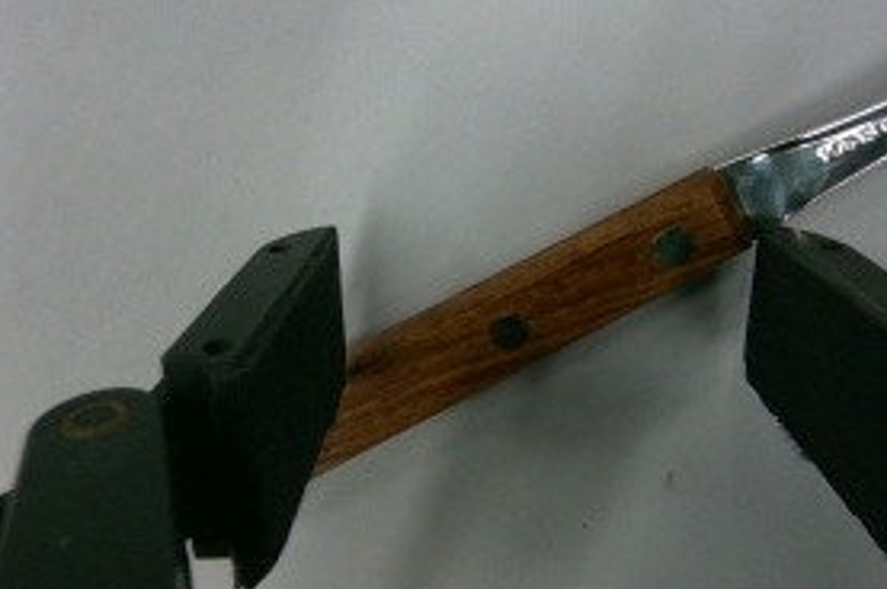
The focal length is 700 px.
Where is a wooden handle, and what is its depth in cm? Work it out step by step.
Location: (520, 315)
Edge pixels: (494, 279), (533, 355)
Span in the image = √((533 − 494)² + (355 − 279)²) = 85 px
Actual span ≈ 1.3 cm
Distance from the camera = focal length × actual span / span in the image = 700 × 1.3 / 85 = 10.7 cm
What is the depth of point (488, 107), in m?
0.107
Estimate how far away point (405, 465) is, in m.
0.119
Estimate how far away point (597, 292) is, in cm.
10.5
